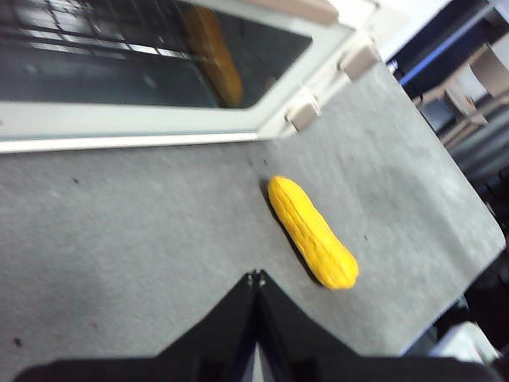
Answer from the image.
Shift the hand to face the cream-white boxy toaster oven: how much over and up or down (cm)? No need to be exact. Leave out the unit. Use signs: + is right and up.
[+2, +6]

what's the forward distance to the cream-white boxy toaster oven from the fingertips along the tool axis
I need it in cm. No need to be exact. Leave out the unit.
25

